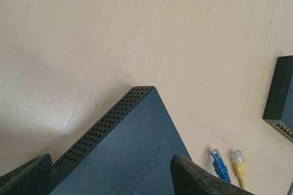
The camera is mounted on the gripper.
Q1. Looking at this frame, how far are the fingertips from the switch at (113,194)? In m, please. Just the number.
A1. 0.049

